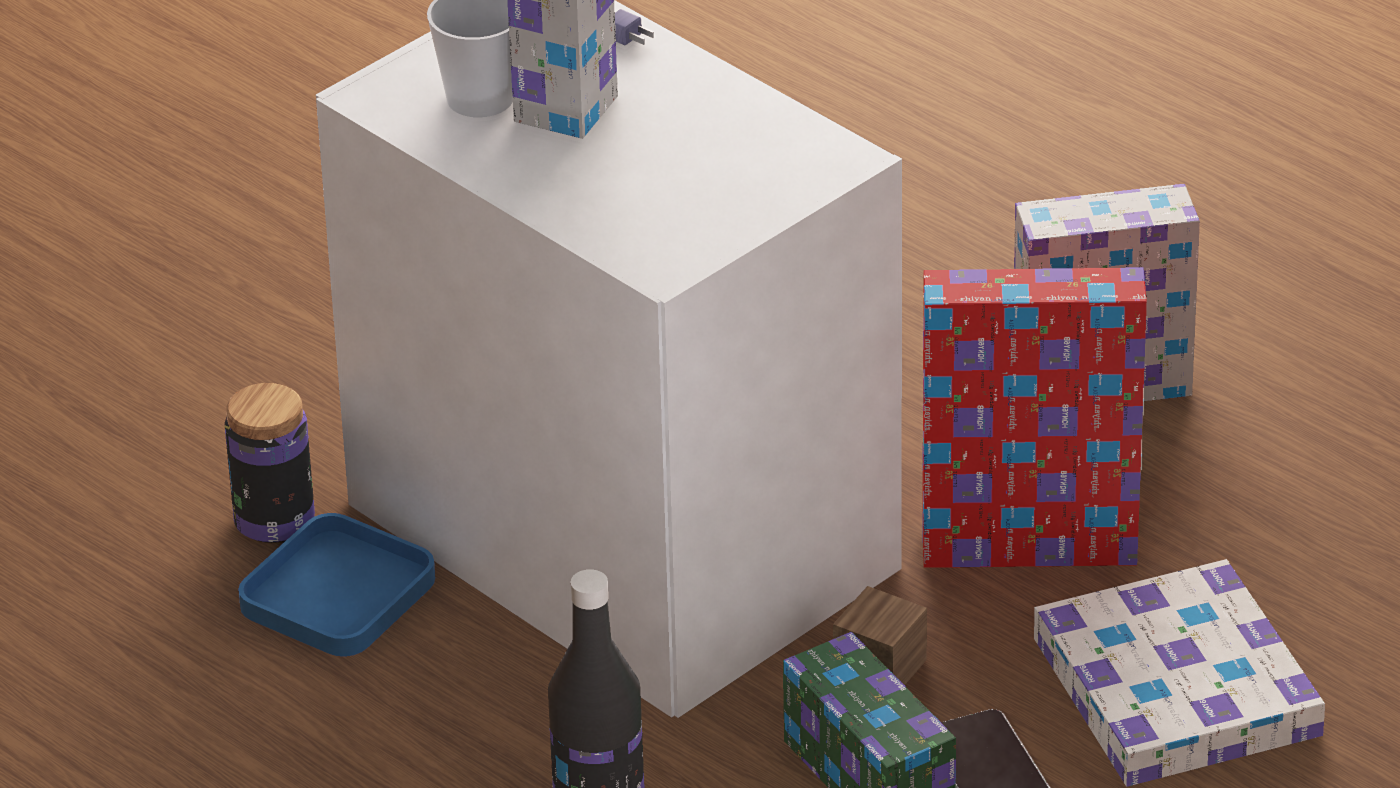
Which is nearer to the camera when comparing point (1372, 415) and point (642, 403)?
point (642, 403)

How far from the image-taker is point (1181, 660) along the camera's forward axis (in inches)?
182.39

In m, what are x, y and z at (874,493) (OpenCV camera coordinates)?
(0.153, 0.087, 4.713)

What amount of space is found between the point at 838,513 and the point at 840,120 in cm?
76.2

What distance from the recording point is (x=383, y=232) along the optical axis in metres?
4.629

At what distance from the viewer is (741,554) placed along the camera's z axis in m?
4.606

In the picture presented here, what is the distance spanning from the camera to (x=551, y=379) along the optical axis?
4.540m

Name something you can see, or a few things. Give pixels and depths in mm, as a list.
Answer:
- tray [337, 584]: 4793 mm
- cube [888, 630]: 4639 mm

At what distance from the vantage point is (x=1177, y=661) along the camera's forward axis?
4.632m

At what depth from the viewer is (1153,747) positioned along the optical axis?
454.5cm

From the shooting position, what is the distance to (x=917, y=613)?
465.6 cm

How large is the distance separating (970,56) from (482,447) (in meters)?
0.972

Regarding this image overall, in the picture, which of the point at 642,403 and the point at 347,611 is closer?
the point at 642,403

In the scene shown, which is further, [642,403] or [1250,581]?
[1250,581]

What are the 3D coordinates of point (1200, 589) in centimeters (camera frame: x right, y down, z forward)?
(43.9, 17.1, 470.7)

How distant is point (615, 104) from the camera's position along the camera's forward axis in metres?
4.594

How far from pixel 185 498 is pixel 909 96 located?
920mm

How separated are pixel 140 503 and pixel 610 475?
561 mm
